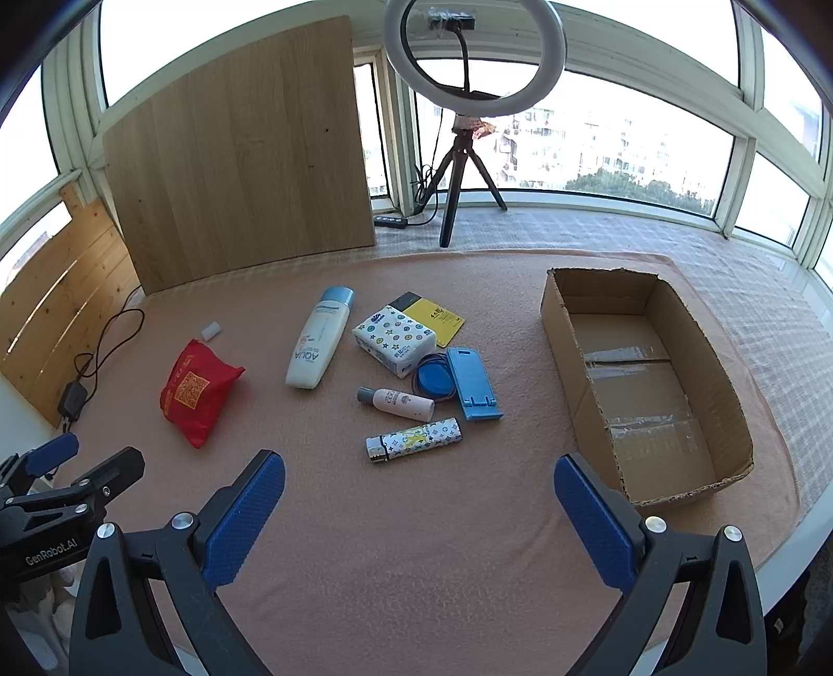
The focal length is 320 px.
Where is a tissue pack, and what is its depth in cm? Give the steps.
Location: (393, 341)
Endpoints: (378, 360), (411, 318)
Size in pixels = √((411 - 378)² + (360 - 318)²) = 53 px
Real size ≈ 5.6 cm
Depth = focal length × real size / size in pixels = 320 × 5.6 / 53 = 33.8 cm
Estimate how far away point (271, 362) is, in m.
0.351
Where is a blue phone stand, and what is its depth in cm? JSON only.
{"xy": [471, 384], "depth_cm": 29.1}
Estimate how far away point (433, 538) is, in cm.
21.9
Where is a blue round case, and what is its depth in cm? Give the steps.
Location: (432, 376)
Endpoints: (412, 385), (451, 373)
Size in pixels = √((451 - 412)² + (385 - 373)²) = 41 px
Real size ≈ 3.9 cm
Depth = focal length × real size / size in pixels = 320 × 3.9 / 41 = 30.4 cm
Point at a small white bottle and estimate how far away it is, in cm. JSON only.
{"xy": [397, 403], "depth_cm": 28.3}
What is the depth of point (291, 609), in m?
0.181
